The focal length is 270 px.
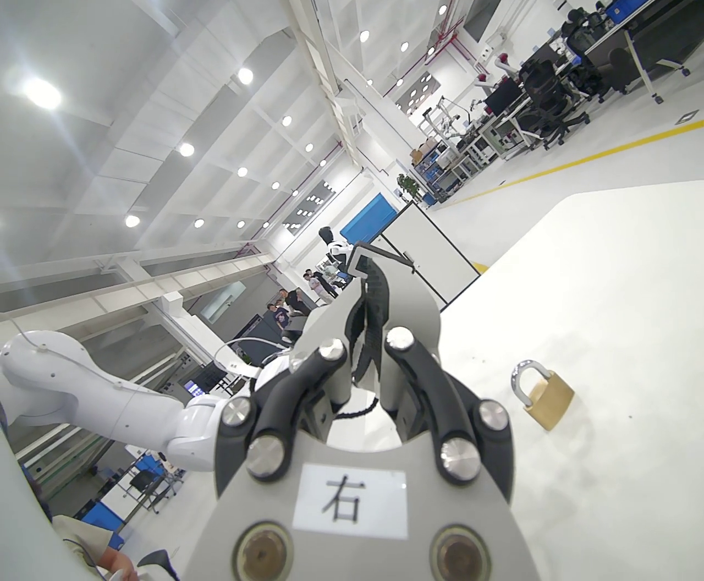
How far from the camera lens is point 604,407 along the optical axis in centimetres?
20.7

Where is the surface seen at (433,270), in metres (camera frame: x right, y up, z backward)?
(0.598, 0.046, -2.150)

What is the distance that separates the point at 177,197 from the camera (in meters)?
4.007

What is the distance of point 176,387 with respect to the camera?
4922 mm

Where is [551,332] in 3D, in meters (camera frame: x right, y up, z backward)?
(0.229, -0.067, -0.313)

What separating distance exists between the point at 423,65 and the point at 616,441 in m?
7.395

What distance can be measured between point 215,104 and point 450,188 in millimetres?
4551

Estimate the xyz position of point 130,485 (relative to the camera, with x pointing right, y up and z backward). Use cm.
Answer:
(-366.1, -330.5, -366.9)

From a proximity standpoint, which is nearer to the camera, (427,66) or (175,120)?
(175,120)

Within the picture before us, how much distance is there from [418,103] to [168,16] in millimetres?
5116

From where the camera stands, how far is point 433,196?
579.5 centimetres

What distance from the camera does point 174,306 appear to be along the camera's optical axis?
164.52 inches

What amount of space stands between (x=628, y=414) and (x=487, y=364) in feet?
0.582

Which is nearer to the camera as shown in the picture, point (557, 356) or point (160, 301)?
point (557, 356)

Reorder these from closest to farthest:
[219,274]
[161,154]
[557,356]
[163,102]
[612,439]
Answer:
[612,439] < [557,356] < [163,102] < [161,154] < [219,274]

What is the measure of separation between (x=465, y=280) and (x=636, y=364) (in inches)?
80.02

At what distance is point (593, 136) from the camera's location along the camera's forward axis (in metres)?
2.552

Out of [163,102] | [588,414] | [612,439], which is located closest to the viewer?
[612,439]

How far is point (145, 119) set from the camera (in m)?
2.750

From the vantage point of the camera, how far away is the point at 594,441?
19.4 cm

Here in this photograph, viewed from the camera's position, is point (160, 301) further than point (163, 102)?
Yes

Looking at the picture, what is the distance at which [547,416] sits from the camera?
0.230 metres

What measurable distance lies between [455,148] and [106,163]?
5.717m
